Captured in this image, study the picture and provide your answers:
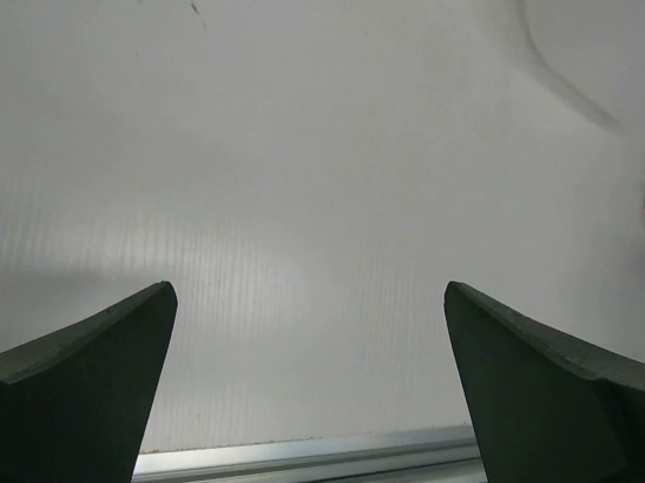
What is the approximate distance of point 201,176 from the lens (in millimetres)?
284

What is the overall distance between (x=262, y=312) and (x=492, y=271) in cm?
22.5

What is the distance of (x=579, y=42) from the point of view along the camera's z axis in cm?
42.7

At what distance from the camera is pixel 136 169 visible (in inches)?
10.41

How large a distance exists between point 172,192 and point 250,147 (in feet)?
0.196

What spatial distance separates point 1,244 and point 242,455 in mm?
186

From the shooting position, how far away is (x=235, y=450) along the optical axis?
290mm

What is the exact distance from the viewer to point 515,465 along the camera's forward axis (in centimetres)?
9.9

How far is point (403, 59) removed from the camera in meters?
0.374

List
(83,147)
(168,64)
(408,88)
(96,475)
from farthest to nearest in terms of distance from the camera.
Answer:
1. (408,88)
2. (168,64)
3. (83,147)
4. (96,475)

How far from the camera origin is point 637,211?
558 millimetres

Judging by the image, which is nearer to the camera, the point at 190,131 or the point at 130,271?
the point at 130,271

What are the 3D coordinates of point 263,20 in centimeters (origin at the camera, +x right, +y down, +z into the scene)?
(-4.0, -15.0, 31.0)

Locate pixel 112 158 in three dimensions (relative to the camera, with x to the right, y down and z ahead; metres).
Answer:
(-0.119, -0.047, 0.258)

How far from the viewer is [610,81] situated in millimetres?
457

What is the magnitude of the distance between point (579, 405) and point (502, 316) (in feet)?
0.117

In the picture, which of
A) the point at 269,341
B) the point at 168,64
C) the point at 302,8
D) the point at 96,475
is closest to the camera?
the point at 96,475

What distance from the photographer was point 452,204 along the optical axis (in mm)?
396

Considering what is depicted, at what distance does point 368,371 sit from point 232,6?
0.271 metres

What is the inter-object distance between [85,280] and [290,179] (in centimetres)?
14.2

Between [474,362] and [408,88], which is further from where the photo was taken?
[408,88]

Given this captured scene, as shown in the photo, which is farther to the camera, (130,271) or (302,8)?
(302,8)

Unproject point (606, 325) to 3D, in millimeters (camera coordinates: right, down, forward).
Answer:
(314, 93, 514)
